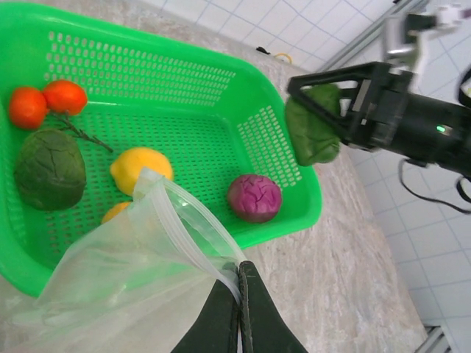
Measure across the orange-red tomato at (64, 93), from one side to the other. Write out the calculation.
Actual span ≈ 3.4 cm
Edge pixels: (60, 112), (68, 81)
Apparent span = √((68 − 60)² + (112 − 81)²) = 32 px
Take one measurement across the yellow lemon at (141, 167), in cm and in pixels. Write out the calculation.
Actual span ≈ 6.1 cm
Edge pixels: (113, 178), (166, 158)
Apparent span = √((166 − 113)² + (178 − 158)²) = 57 px
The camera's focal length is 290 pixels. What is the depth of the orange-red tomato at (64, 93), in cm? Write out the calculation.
Distance from the camera = focal length × actual span ÷ apparent span = 290 × 3.4 ÷ 32 = 30.8 cm
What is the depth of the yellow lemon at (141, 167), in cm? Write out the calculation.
Distance from the camera = focal length × actual span ÷ apparent span = 290 × 6.1 ÷ 57 = 31.0 cm
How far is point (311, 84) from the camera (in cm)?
26.7
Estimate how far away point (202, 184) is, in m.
0.41
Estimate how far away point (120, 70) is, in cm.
33.7
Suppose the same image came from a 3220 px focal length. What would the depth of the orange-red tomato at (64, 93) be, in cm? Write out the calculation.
Distance from the camera = focal length × actual span ÷ apparent span = 3220 × 3.4 ÷ 32 = 342.1 cm
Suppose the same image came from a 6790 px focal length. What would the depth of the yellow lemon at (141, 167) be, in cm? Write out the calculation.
Distance from the camera = focal length × actual span ÷ apparent span = 6790 × 6.1 ÷ 57 = 726.6 cm
